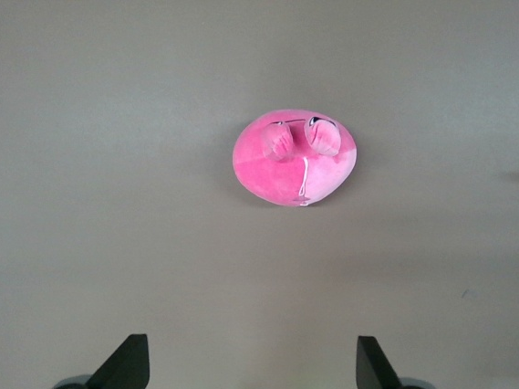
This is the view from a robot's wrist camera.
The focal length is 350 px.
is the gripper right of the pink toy nope
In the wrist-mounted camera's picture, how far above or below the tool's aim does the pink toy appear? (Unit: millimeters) 126 mm up
